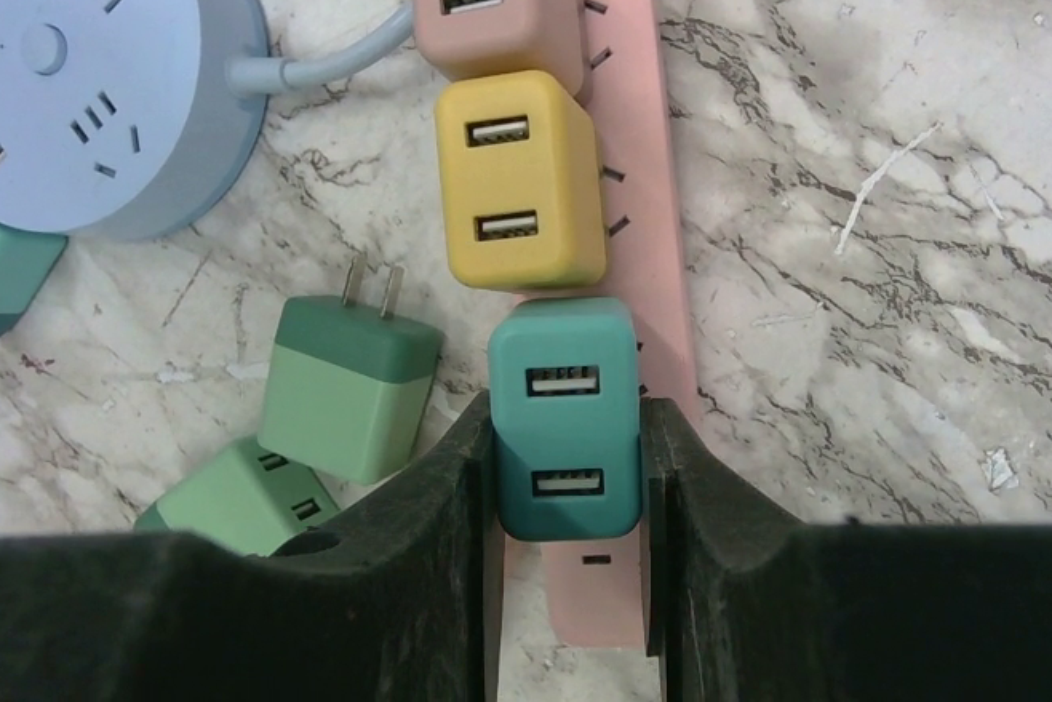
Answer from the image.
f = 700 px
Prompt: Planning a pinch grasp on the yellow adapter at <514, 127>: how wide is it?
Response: about 3.2 cm

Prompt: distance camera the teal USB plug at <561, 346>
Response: about 11.6 cm

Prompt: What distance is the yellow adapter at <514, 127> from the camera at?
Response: about 13.1 cm

